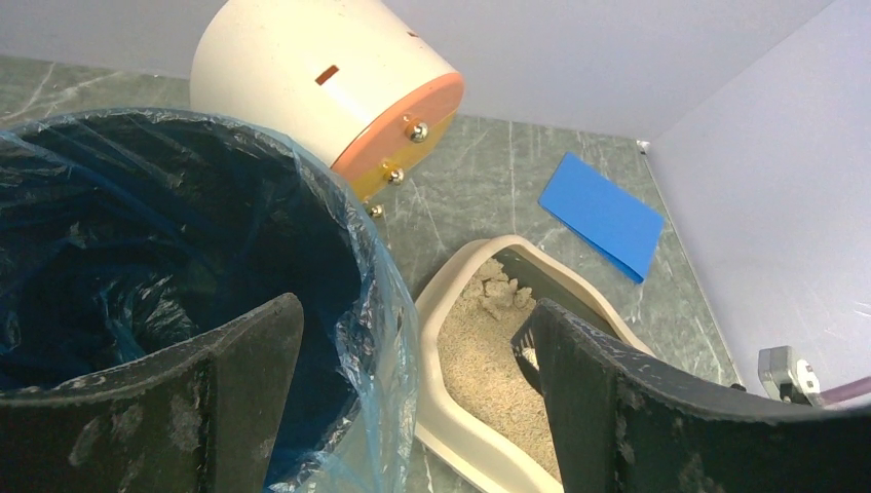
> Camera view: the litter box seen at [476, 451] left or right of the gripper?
Right.
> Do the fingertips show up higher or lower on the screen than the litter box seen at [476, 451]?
Higher.
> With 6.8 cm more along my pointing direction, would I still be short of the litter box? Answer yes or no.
No.
